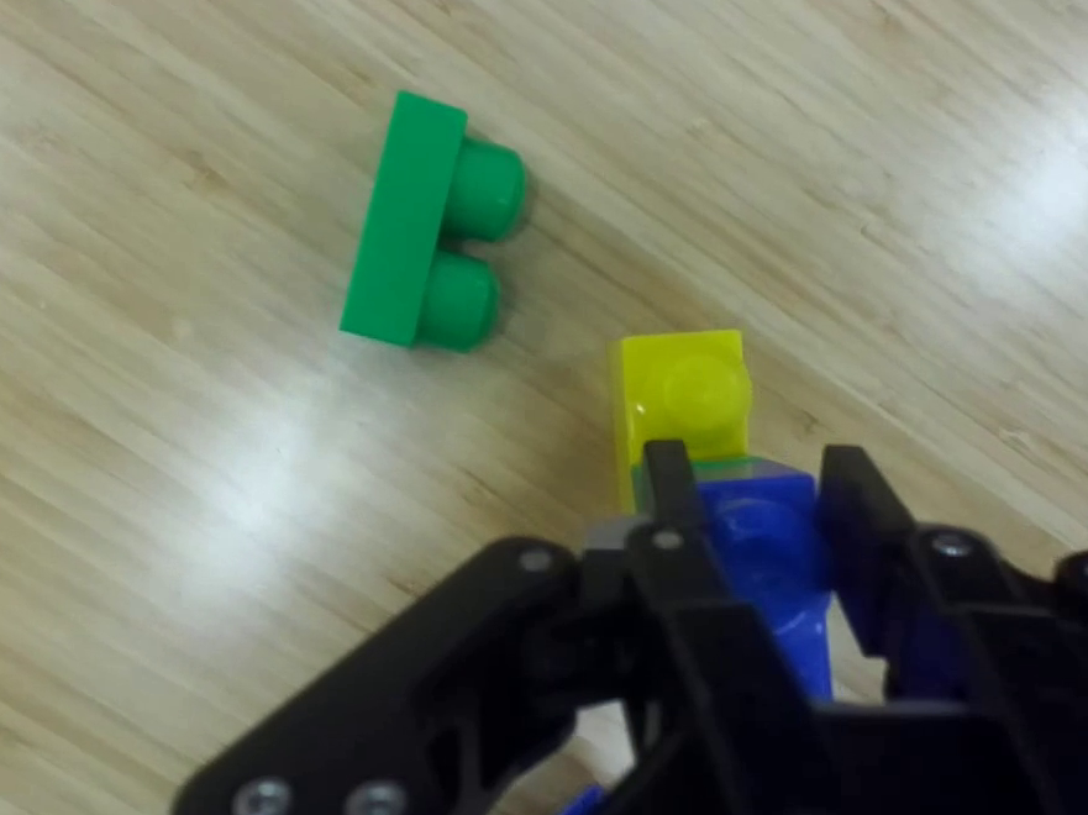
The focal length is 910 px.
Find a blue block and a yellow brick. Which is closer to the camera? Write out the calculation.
Blue block: pixel (760, 493), depth ≈ 17.5 cm
Yellow brick: pixel (678, 373), depth ≈ 22.6 cm
Compare the depths: 17.5 < 22.6
Closer: blue block
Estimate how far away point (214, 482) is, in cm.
26.0
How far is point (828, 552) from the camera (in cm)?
16.6
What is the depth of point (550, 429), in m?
0.271
